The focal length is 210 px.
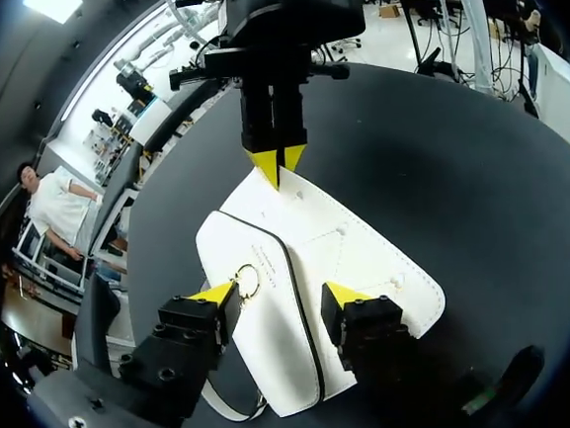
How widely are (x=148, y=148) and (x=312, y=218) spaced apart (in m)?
1.476

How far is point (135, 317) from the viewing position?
1.030 ft

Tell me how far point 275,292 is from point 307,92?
36.2cm

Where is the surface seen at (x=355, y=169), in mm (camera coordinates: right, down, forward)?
(78, -49, 220)

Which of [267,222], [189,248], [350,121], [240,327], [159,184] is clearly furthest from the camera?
[159,184]

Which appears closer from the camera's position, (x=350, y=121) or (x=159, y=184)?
(x=350, y=121)

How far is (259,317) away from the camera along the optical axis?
140 millimetres

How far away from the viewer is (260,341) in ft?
0.436

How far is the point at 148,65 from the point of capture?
5.001 ft

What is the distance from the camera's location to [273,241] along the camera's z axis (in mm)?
155

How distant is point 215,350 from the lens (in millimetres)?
72

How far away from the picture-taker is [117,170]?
177.1cm

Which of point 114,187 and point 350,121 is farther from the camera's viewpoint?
point 114,187

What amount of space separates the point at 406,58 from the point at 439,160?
223.5cm

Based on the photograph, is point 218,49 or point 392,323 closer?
point 392,323

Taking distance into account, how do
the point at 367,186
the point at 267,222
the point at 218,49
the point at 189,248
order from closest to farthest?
the point at 218,49 → the point at 267,222 → the point at 367,186 → the point at 189,248

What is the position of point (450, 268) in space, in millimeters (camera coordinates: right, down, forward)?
(135, 44, 126)

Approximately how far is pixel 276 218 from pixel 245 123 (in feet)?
0.272

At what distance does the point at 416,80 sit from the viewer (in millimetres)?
230

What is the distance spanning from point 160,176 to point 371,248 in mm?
650

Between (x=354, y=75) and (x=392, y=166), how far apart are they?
9.21 inches

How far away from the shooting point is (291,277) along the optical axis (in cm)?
13.8

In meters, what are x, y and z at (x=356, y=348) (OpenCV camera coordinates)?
(0.028, 0.051, 0.065)
